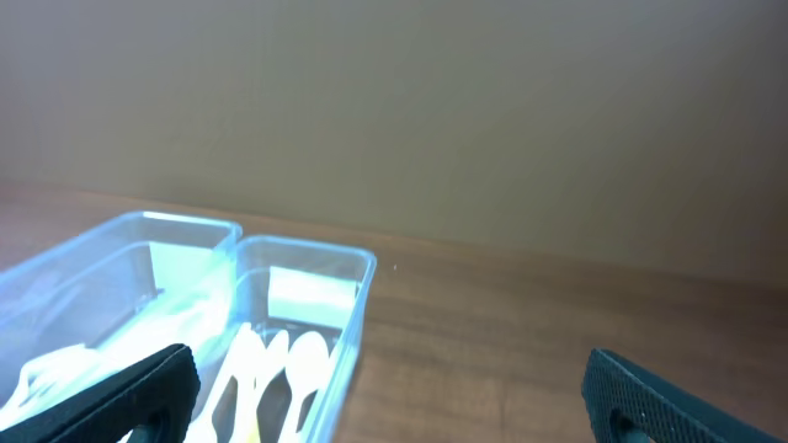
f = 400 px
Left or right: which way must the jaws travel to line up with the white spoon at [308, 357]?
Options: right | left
left
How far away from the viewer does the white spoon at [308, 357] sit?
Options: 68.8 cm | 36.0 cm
36.0 cm
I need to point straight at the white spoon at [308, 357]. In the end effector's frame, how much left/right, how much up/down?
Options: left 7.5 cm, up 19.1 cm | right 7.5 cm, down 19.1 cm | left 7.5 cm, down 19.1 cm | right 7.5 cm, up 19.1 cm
left 7.5 cm, down 19.1 cm
